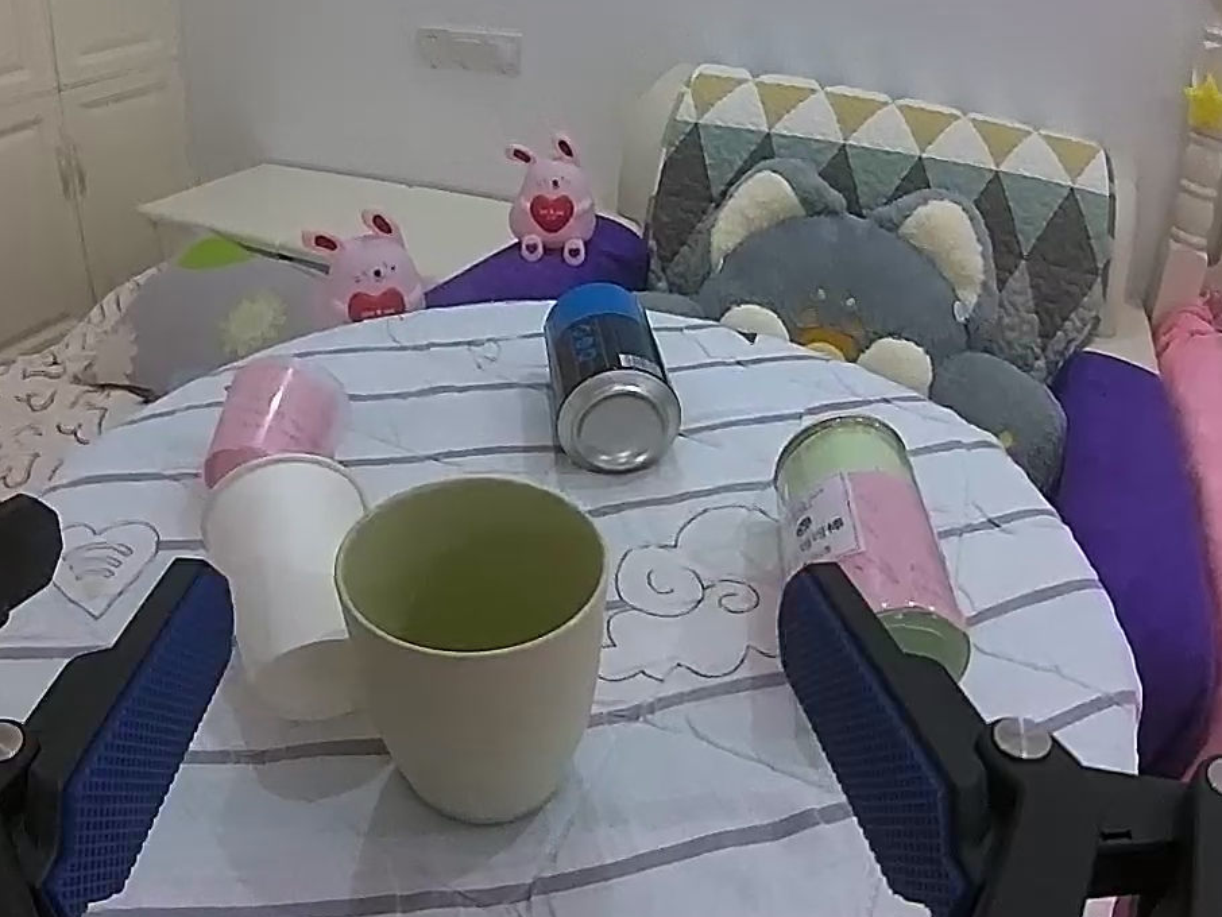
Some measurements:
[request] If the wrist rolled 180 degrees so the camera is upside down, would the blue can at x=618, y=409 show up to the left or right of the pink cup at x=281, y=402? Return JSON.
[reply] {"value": "left"}
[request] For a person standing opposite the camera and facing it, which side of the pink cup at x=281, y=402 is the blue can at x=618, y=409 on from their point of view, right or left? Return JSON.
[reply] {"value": "left"}
